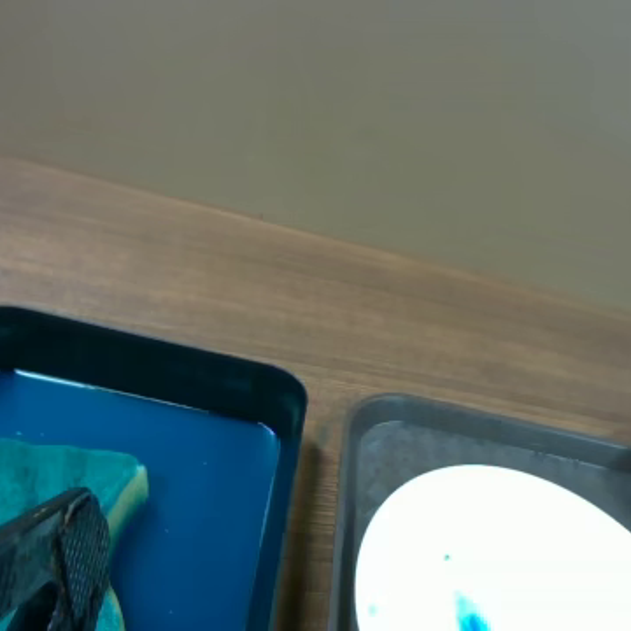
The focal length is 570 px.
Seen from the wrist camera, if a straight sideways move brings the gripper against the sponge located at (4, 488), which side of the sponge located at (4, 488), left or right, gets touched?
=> right
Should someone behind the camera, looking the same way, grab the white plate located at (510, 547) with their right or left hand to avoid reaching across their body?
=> right
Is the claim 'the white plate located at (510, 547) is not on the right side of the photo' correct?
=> no
